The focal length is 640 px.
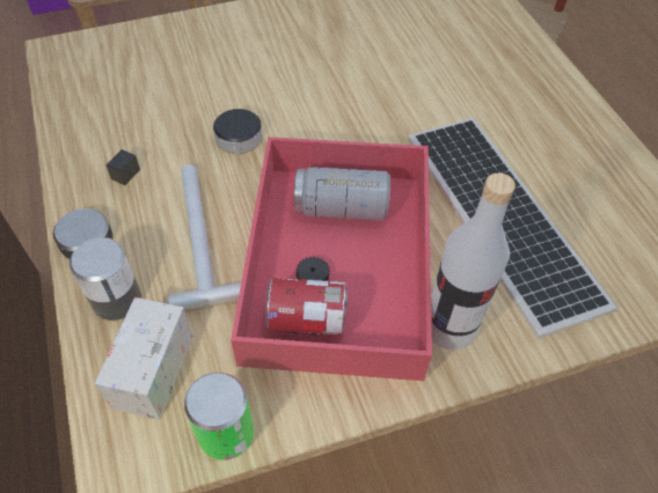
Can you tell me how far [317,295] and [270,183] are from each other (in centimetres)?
28.6

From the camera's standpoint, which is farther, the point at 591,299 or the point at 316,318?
the point at 591,299

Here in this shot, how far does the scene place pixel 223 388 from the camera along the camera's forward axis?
2.423ft

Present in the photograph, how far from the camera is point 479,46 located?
1.32 meters

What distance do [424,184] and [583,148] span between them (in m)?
0.35

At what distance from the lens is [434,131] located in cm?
114.9

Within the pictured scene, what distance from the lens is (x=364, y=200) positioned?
3.215 feet

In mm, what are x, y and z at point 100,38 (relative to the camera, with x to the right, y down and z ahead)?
(-471, -428, 1325)

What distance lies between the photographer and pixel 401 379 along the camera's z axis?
868mm

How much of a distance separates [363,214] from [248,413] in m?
0.38

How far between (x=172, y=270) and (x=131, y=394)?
250 mm

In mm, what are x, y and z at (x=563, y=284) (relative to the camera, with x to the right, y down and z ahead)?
(347, 56, 950)

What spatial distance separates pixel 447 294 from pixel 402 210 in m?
0.27

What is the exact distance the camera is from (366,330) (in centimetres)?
91.2

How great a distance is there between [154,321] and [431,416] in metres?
0.39

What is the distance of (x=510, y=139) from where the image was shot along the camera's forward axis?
45.67 inches

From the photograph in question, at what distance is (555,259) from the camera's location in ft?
3.21

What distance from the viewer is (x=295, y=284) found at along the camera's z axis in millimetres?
870

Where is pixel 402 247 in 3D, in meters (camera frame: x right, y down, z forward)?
(0.115, 0.001, 1.005)

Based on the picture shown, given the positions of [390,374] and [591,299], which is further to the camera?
[591,299]
